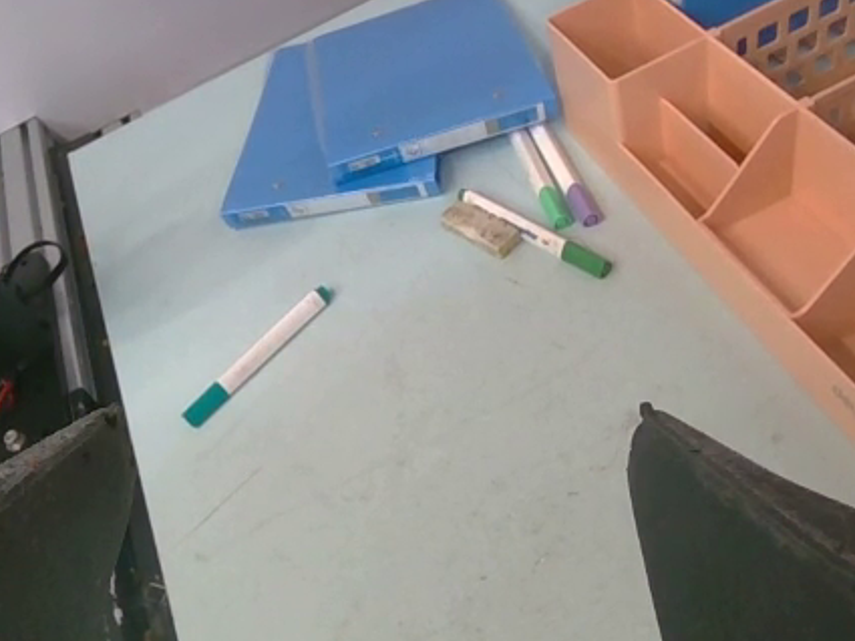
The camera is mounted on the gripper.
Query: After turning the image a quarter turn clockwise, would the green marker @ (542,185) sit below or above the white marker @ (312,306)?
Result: Below
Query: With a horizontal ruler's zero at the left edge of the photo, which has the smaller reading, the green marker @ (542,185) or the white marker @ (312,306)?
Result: The white marker
